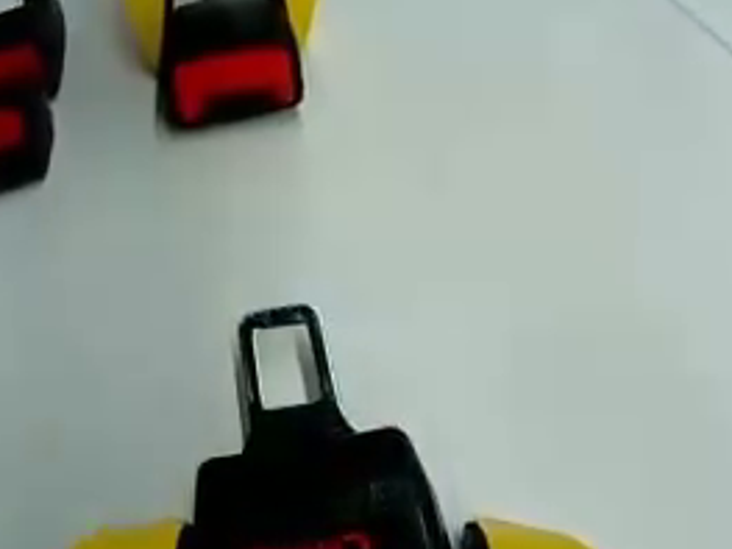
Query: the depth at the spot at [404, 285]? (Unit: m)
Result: 0.166 meters
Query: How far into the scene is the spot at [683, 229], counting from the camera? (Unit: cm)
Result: 18.5 centimeters
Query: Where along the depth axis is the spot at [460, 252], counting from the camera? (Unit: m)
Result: 0.175 meters
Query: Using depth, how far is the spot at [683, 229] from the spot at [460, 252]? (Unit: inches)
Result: 3.3 inches
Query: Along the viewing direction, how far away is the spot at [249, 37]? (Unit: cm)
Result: 19.4 centimeters
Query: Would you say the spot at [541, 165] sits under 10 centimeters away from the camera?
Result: no
